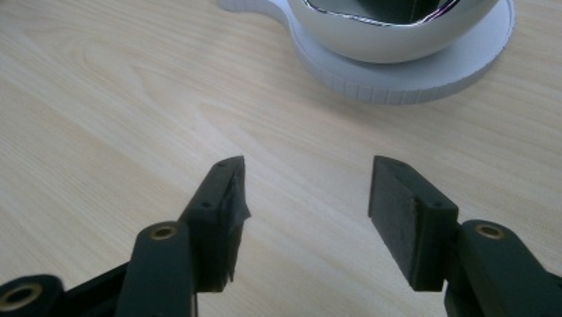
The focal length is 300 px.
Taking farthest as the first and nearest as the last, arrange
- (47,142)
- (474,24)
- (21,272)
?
(47,142), (21,272), (474,24)

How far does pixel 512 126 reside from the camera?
0.198 m

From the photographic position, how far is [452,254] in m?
0.071

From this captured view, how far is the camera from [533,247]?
16.7cm

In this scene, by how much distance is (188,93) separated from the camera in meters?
0.249

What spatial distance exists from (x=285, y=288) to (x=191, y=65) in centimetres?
19.7

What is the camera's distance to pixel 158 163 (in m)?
0.225

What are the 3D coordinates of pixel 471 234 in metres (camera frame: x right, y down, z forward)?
(0.042, 0.017, 0.066)

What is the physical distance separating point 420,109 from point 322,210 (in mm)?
102

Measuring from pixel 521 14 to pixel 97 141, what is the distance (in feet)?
1.159

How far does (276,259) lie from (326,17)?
145 mm

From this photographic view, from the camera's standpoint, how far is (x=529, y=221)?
0.172m

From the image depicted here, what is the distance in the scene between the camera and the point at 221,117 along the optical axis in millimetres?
234

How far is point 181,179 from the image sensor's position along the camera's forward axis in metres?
0.216

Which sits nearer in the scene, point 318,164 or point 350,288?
point 350,288

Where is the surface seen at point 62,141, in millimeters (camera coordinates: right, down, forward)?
(-181, -14, 247)

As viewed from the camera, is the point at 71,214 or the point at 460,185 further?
the point at 71,214

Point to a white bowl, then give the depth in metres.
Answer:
[374, 33], 0.164 metres
